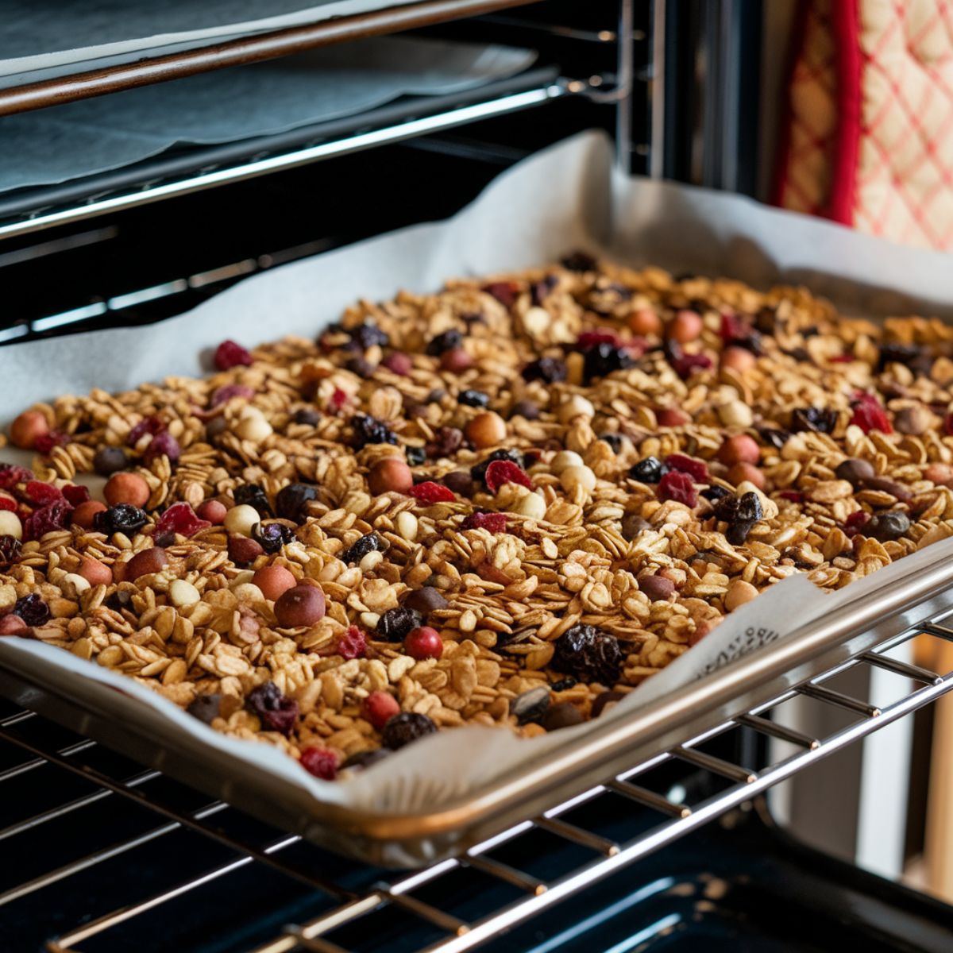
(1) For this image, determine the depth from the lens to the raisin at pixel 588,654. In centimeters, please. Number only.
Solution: 58.5
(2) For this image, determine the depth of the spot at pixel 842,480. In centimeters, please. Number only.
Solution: 68.5
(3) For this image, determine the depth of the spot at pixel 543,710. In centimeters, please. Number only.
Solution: 56.9
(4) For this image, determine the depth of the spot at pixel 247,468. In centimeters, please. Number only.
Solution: 69.2
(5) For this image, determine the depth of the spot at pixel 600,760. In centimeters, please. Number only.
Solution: 50.7
